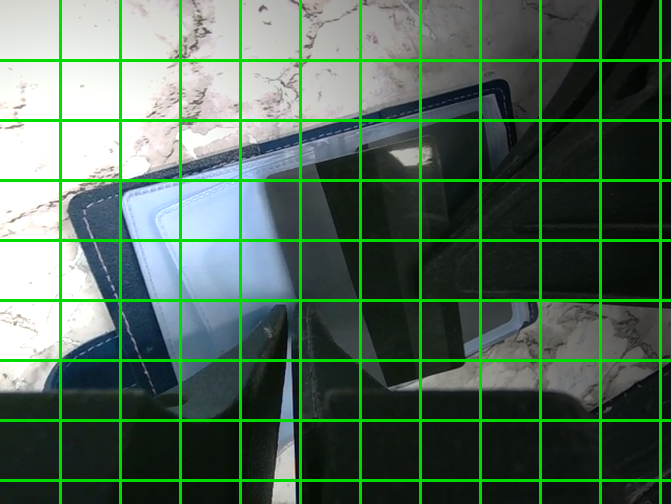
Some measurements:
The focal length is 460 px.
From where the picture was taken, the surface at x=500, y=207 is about 139 mm away.
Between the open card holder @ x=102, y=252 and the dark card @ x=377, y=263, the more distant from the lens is the dark card.
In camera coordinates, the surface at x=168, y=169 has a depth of 132 mm.
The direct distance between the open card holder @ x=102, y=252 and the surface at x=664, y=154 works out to 160 mm.
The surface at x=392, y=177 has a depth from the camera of 156 mm.
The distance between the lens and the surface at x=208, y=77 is 136 mm.
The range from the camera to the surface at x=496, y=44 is 179 mm.
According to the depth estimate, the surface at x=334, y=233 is 151 mm from the camera.
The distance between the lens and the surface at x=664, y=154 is 130 mm.
